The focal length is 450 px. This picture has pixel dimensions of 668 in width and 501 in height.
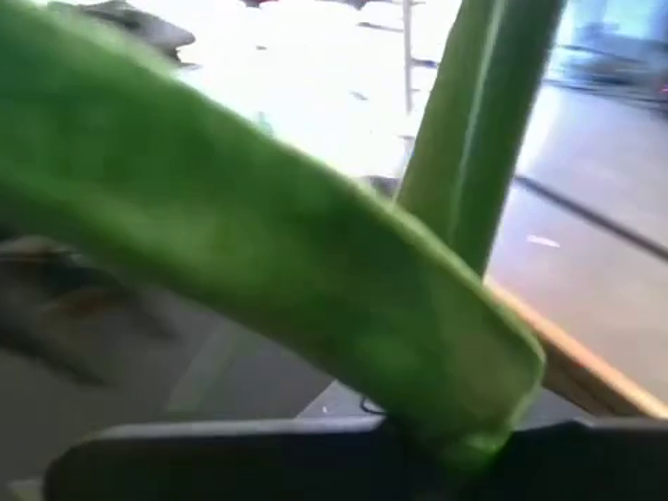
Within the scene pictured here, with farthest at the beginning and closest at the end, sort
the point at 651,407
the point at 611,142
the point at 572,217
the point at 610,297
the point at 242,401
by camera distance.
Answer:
1. the point at 611,142
2. the point at 572,217
3. the point at 610,297
4. the point at 242,401
5. the point at 651,407

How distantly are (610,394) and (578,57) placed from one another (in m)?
3.505

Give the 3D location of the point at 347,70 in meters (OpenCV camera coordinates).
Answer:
(0.105, -1.345, 3.386)

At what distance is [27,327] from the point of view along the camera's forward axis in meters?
0.209

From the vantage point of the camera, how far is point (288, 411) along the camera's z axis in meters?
0.445

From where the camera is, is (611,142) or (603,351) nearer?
(603,351)

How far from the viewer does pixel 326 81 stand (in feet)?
10.538

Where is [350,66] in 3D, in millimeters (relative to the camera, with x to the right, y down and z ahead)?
(129, -1407, 3458)

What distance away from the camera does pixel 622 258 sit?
1671 mm

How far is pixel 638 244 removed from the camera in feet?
5.625

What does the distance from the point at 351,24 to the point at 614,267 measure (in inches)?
108.00

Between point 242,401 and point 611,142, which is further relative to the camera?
point 611,142

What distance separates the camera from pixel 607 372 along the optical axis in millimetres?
408

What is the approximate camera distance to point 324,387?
0.460 metres

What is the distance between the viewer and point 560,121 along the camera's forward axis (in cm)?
255.9

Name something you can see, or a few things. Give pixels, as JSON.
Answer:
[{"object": "leaf", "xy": [273, 265]}]

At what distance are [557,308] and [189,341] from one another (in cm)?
138.6

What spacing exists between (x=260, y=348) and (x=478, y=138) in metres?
0.454
